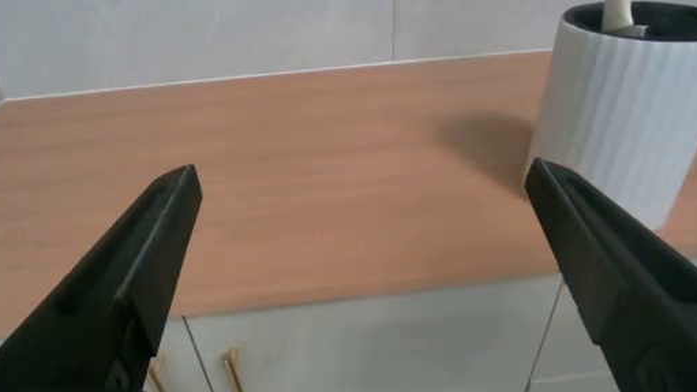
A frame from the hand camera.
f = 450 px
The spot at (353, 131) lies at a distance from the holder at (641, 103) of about 14.5 inches.
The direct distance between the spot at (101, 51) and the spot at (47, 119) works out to 6.7 inches.
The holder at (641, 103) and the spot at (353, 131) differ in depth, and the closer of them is the holder at (641, 103).
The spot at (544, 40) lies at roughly 35.8 inches from the camera.
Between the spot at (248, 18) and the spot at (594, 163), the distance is 25.3 inches.
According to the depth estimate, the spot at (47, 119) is 28.7 inches from the camera.
